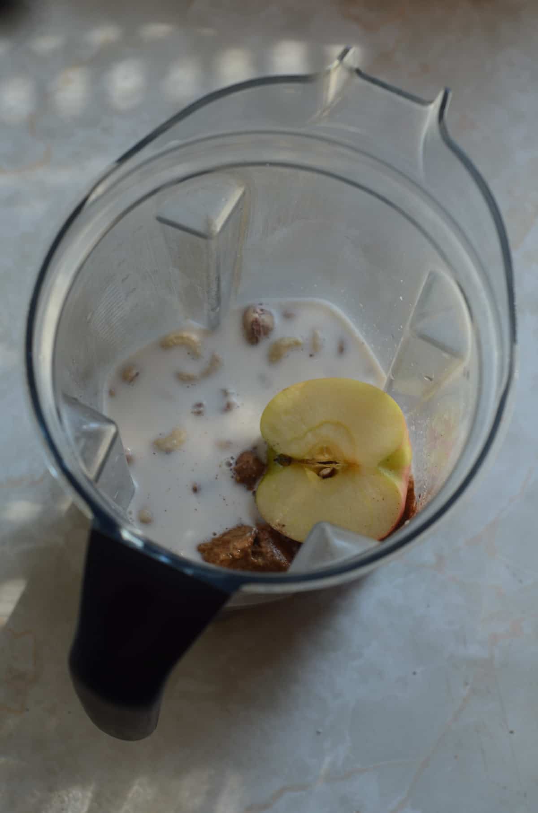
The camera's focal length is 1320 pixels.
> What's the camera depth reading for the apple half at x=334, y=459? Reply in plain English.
The distance between the camera and the apple half at x=334, y=459 comes out to 52.7 cm.
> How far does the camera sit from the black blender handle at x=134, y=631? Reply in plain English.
The distance between the camera and the black blender handle at x=134, y=631 comes out to 42.7 cm.
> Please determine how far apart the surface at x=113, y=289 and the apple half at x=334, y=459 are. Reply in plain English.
The straight-line distance between the surface at x=113, y=289 and the apple half at x=334, y=459 is 11.5 cm.
